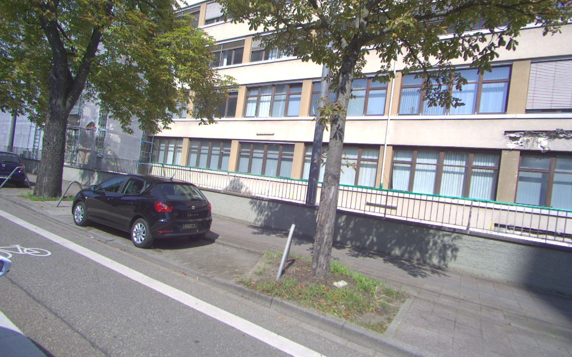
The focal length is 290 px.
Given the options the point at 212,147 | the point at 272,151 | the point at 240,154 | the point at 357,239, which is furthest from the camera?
the point at 212,147

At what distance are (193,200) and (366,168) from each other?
13.8 metres

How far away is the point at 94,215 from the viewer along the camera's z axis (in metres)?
8.25

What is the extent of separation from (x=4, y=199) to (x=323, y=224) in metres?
10.8

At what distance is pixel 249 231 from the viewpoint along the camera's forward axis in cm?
905

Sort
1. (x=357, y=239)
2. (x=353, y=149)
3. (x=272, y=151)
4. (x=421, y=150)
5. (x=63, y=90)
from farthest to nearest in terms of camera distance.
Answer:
(x=272, y=151), (x=353, y=149), (x=421, y=150), (x=63, y=90), (x=357, y=239)

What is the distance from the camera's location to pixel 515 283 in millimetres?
6520

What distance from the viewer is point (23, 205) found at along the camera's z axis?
872cm

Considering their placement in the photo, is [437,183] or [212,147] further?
[212,147]

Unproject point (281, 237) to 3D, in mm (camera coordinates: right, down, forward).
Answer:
(-167, 1455, 8635)

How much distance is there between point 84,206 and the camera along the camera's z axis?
23.7 feet

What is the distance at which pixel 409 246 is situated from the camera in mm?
7702

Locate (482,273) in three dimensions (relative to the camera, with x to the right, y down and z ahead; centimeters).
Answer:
(455, 196, 685)

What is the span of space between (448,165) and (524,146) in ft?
10.5

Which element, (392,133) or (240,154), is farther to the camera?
(240,154)

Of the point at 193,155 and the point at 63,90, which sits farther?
the point at 193,155

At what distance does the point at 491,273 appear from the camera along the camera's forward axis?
6776 mm

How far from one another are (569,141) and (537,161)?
1364 millimetres

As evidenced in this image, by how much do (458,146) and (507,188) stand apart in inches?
114

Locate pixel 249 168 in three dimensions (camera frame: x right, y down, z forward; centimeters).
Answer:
(-287, -135, 2246)

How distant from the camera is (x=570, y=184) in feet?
43.5

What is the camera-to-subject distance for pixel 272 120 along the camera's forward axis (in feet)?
70.2

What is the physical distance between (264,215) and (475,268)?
622 cm
